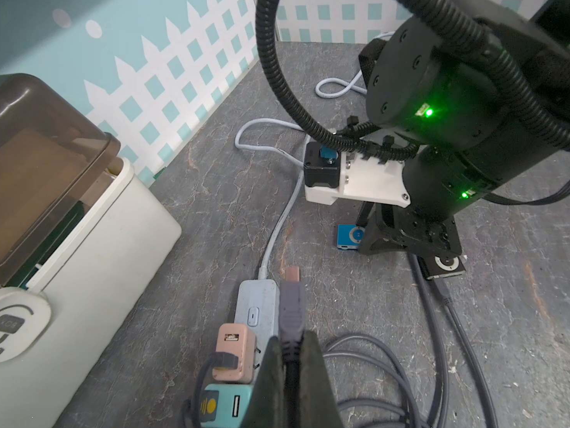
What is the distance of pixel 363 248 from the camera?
11.75 inches

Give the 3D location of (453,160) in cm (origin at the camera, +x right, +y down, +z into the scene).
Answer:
(11.8, -3.5, 17.9)

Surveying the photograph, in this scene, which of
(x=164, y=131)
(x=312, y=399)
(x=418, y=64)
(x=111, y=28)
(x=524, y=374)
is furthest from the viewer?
(x=164, y=131)

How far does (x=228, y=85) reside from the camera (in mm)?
628

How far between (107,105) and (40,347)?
13.09 inches

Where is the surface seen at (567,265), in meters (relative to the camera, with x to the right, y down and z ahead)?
(0.290, 0.050, 0.261)

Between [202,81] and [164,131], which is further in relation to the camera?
[202,81]

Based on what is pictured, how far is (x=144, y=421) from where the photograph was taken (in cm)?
27.6

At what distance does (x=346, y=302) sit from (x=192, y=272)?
8.10 inches

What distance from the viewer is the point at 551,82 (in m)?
0.12

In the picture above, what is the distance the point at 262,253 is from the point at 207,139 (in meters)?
0.27

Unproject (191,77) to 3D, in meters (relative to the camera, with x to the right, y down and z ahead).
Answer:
(-0.193, -0.265, 0.535)

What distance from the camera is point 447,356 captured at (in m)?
0.25

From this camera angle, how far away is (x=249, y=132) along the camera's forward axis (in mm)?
487

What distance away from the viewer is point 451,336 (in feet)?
0.83

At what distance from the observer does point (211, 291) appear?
33.5 centimetres

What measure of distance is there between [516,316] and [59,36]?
0.62m

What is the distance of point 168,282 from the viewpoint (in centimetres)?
35.6

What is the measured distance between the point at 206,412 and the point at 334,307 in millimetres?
157

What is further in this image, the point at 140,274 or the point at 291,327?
the point at 140,274

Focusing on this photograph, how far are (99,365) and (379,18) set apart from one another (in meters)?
0.76

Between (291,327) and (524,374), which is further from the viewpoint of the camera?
(524,374)

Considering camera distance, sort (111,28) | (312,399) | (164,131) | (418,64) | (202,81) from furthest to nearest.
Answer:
(202,81)
(164,131)
(111,28)
(418,64)
(312,399)
